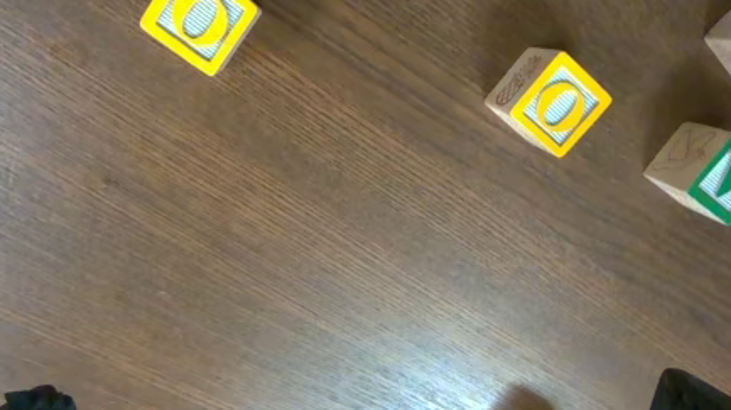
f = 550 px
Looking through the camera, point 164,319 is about 25.7 cm away.
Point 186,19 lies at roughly 18.9 cm from the camera.
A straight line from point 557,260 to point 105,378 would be 23.0 cm long.
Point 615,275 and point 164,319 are 22.3 cm apart.
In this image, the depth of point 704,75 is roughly 25.1 cm.
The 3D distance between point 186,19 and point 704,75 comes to 22.3 cm.
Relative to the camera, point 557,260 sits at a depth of 27.1 cm.
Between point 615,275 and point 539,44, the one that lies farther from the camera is point 615,275.
